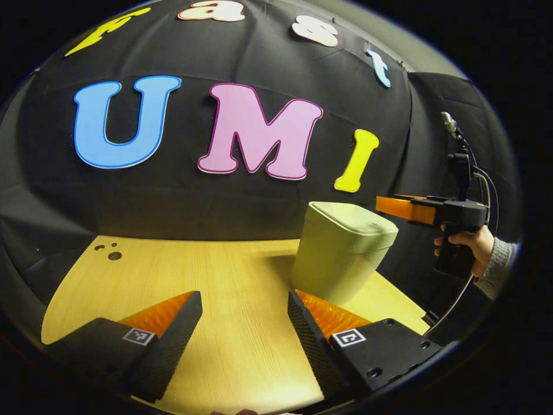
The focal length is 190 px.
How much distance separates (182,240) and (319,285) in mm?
518

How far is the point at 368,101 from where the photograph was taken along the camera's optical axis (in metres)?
0.495

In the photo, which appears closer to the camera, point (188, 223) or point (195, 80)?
point (195, 80)

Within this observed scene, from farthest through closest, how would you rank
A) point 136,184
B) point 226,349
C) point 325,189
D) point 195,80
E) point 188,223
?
point 325,189
point 188,223
point 136,184
point 195,80
point 226,349

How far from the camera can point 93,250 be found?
40.3cm

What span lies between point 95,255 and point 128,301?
289 millimetres

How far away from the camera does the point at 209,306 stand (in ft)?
1.235

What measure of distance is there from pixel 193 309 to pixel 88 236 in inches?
28.13

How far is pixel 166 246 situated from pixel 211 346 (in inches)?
17.49

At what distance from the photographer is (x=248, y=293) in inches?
17.82

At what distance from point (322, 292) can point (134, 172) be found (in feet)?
2.028

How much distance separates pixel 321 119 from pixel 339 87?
16.9cm

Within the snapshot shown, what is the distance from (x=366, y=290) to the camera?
0.527 m

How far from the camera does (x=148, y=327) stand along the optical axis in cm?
6.8

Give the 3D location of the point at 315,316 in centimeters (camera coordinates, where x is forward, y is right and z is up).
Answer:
(10.2, 3.0, -8.2)

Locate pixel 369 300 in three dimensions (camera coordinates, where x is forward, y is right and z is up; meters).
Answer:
(0.477, 0.323, -0.333)

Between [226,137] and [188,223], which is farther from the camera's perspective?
[188,223]

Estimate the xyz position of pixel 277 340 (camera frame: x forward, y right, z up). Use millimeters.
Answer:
(316, 21, -338)

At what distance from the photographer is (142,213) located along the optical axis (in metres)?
0.478

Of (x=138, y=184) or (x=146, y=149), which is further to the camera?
(x=138, y=184)

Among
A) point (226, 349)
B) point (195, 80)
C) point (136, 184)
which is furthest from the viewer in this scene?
point (136, 184)

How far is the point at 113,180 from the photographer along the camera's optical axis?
1.219 feet

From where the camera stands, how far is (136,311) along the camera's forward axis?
0.279 meters
